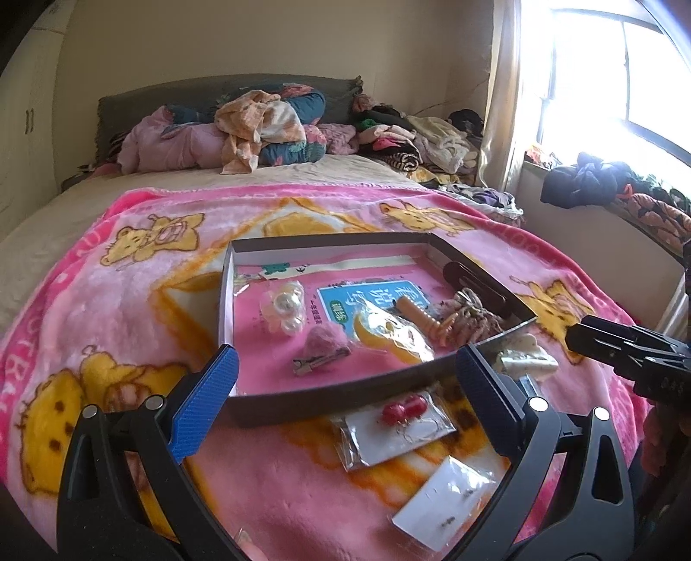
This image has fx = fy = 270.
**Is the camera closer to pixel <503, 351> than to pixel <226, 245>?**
yes

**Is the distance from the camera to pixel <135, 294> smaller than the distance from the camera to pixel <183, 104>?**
yes

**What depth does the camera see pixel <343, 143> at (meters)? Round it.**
1.54

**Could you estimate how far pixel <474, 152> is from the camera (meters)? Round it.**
1.60

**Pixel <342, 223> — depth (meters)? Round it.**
0.50

